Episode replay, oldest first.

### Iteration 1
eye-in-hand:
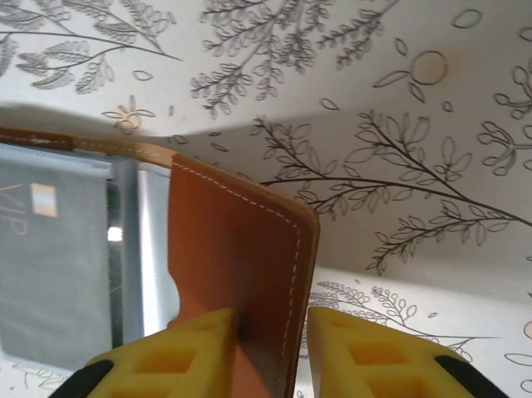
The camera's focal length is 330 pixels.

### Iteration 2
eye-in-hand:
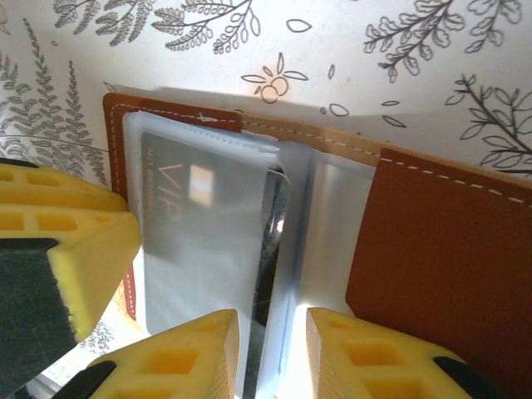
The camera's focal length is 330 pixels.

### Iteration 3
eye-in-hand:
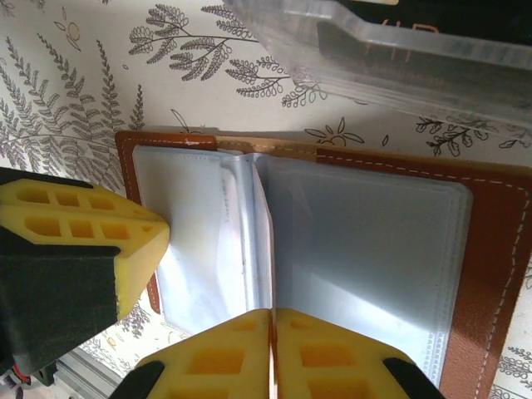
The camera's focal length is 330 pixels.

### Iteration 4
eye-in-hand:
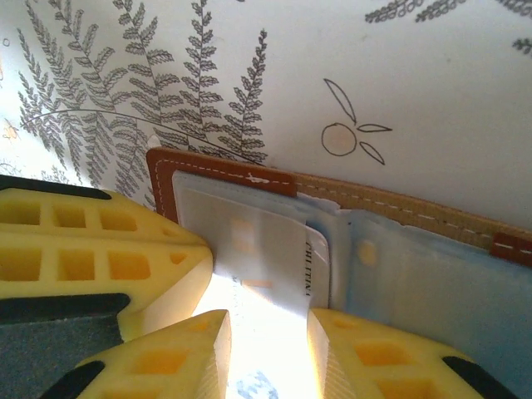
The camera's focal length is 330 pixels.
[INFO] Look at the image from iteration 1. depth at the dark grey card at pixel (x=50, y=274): 12.4 cm
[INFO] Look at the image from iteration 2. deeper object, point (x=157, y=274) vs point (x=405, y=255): Point (x=157, y=274)
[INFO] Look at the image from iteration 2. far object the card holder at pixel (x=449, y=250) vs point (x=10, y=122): Point (x=10, y=122)
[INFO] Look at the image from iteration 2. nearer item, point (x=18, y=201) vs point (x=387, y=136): Point (x=387, y=136)
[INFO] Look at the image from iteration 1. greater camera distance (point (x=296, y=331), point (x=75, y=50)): Point (x=75, y=50)
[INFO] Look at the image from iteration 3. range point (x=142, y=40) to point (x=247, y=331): 11.8 cm
